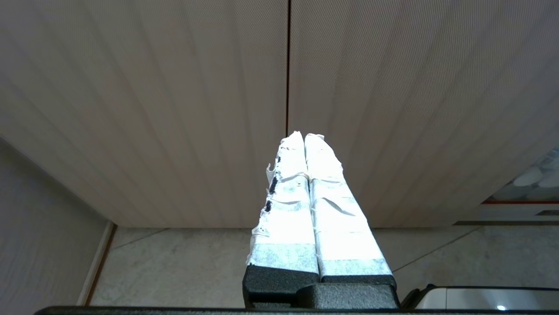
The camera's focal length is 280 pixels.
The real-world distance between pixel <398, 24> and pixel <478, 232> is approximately 713 millimetres.
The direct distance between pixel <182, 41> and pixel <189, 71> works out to 37 millimetres.
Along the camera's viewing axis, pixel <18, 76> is 320 millimetres out.
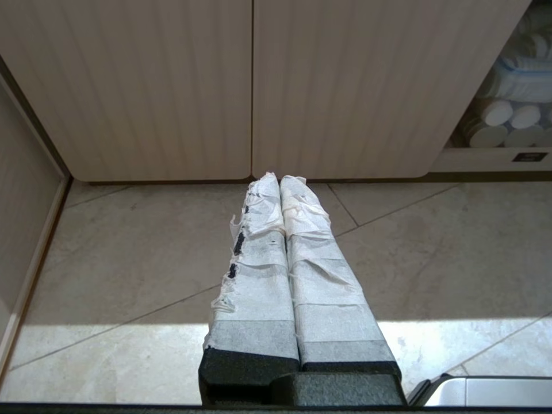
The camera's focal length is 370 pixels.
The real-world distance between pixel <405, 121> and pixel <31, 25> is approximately 671 millimetres.
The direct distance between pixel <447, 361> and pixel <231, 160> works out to 577 millimetres.
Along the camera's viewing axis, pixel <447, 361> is 714 millimetres out.
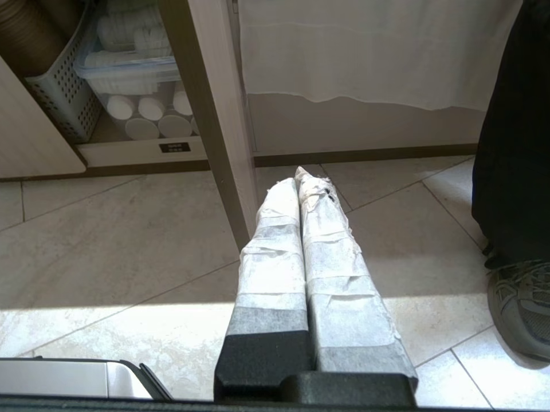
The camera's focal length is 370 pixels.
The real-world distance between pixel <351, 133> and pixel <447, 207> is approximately 270 millimetres.
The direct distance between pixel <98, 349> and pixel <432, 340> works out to 627 millimetres.
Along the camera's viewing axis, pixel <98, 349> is 702 millimetres out.
